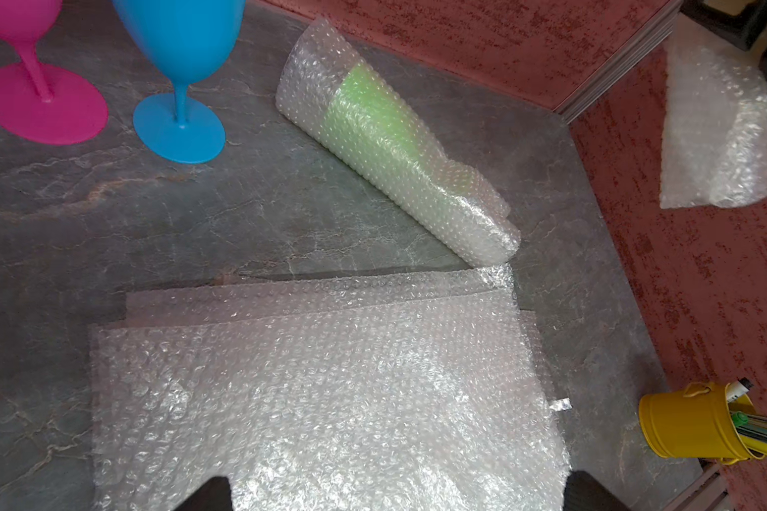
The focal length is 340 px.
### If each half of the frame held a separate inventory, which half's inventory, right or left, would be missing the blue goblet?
right

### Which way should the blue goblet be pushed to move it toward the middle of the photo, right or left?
right

